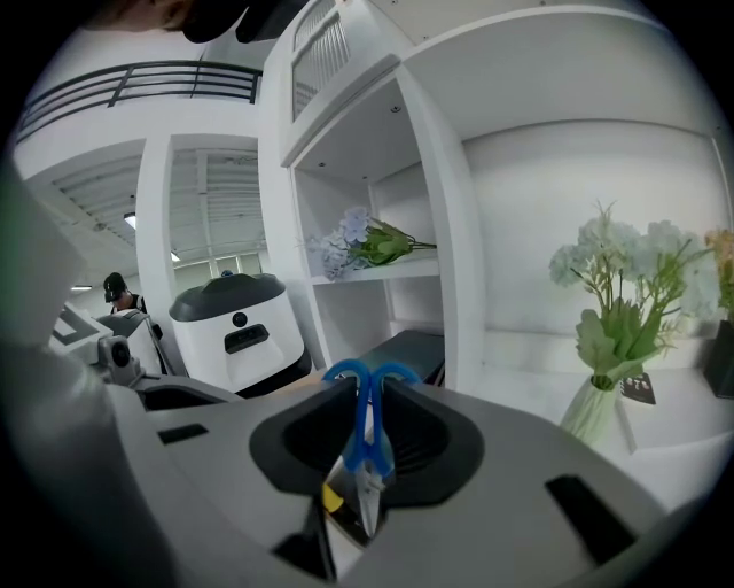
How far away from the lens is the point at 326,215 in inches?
14.05

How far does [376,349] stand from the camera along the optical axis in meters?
0.373

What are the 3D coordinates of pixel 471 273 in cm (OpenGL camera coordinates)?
(13.4, 2.5, -21.2)

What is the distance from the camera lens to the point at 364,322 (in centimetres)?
44.6

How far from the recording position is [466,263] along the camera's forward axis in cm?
18.7

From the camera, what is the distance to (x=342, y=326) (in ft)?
1.288

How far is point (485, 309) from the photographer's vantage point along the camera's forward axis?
33.9 cm

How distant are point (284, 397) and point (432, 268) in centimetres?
16.0

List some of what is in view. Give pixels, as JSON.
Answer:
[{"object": "blue scissors", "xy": [368, 419]}]

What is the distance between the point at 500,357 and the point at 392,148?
1.643 ft

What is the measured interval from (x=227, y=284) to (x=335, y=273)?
0.544 m

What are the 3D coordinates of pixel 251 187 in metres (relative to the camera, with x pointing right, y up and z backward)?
(-1.932, 1.701, -2.235)

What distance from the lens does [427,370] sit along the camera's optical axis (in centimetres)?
27.3

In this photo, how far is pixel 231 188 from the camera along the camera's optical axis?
2.005m

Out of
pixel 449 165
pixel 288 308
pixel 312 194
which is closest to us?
pixel 449 165

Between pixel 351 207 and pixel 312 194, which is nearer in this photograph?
pixel 312 194

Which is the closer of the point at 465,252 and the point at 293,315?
the point at 465,252

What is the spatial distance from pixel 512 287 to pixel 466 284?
21.5cm
